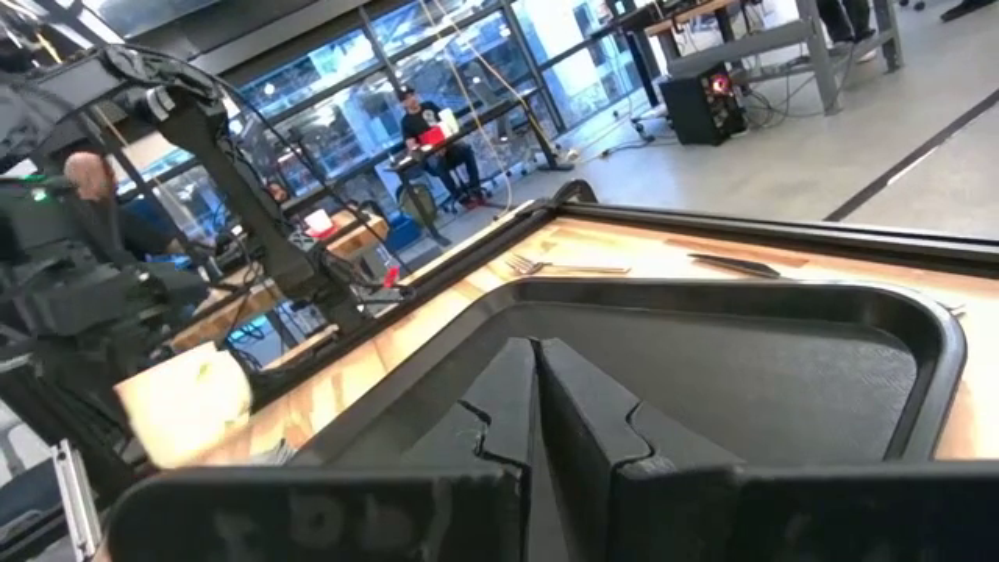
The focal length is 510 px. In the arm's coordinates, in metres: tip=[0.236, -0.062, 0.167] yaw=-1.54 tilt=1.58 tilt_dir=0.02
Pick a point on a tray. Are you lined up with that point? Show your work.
Tray: at (799, 369)
Spot straight below the gripper: below the image
Error right in the image ≈ 0.105 m
Error up in the image ≈ 0.179 m
Image right, in the arm's axes = (cos(yaw), sin(yaw)) = (cos(-1.54), sin(-1.54)) = (0.031, -1.000)
Image up, in the arm's axes = (-sin(yaw), cos(yaw)) = (1.000, 0.031)
Move = error right × image right + error up × image up = 0.105 × (0.031, -1.000) + 0.179 × (1.000, 0.031) = (0.182, -0.099) m
Goal = tip + move = (0.236, -0.062) + (0.182, -0.099) = (0.418, -0.161) m
Length of the move = √(0.182² + (-0.099)²) = 0.207 m
Lined up (within 0.02 m)? 0.207 ≥ 0.02, so no
